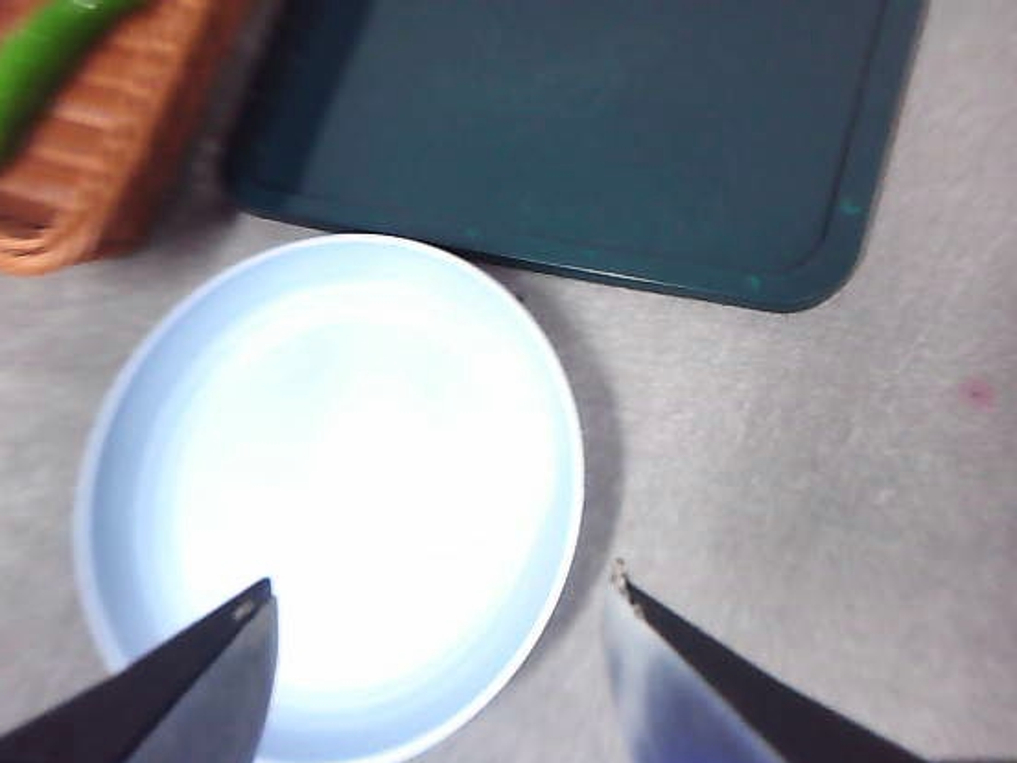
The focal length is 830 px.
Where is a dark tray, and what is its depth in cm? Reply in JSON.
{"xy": [667, 146], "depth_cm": 32.0}
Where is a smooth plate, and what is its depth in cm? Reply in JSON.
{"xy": [347, 424], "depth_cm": 33.4}
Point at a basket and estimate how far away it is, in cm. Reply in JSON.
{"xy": [78, 194], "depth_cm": 31.5}
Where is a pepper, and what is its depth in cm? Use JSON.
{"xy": [28, 65], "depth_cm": 38.7}
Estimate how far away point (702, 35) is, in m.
0.327
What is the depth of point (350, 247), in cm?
32.8
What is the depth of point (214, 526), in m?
0.340
